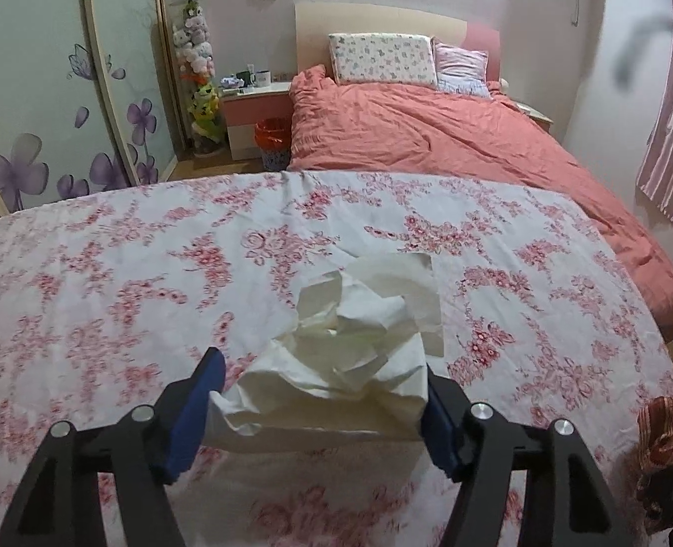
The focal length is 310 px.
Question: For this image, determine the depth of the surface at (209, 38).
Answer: 142.1 centimeters from the camera.

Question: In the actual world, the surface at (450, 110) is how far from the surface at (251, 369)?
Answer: They're about 162.1 centimeters apart.

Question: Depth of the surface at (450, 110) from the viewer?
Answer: It's 132.1 centimeters away.

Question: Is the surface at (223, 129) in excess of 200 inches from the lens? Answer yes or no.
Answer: no

